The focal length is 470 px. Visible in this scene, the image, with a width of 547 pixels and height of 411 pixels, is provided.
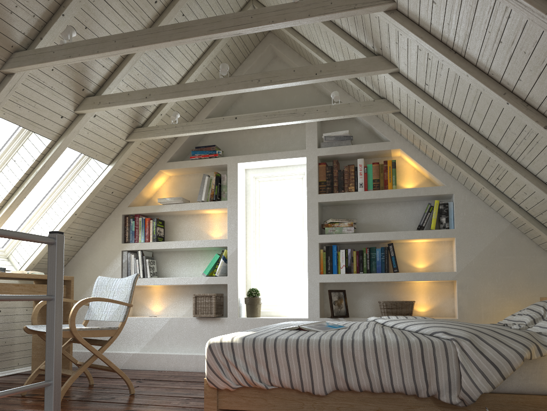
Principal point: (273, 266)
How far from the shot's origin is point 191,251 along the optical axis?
14.2 feet

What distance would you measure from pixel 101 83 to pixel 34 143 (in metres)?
0.63

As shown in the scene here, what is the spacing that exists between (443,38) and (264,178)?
96.1 inches

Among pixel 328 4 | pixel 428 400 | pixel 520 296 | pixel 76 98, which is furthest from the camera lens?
pixel 520 296

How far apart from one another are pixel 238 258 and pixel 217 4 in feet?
6.30

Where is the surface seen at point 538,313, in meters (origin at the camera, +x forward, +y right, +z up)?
(2.43, 1.37, -0.24)

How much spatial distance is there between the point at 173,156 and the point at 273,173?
92 centimetres

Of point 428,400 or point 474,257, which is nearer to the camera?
point 428,400

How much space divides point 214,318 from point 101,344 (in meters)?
1.18

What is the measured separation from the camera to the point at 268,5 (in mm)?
3440

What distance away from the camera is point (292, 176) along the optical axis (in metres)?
4.20

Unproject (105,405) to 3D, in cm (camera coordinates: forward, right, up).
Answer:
(273, -98, -81)

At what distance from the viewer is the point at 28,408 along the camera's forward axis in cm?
269

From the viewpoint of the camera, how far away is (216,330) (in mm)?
4004

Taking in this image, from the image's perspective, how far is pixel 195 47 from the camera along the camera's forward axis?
11.6ft

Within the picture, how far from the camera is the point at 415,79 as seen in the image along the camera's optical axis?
2.54 meters

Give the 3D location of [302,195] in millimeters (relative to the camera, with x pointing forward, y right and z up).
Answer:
(4186, 259, 637)

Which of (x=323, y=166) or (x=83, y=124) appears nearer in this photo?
(x=83, y=124)

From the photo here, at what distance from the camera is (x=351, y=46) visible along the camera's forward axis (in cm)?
273

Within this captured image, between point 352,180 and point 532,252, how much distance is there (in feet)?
4.68

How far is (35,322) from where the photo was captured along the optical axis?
10.2ft

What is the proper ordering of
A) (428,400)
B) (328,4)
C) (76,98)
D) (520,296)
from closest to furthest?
(428,400) → (328,4) → (76,98) → (520,296)
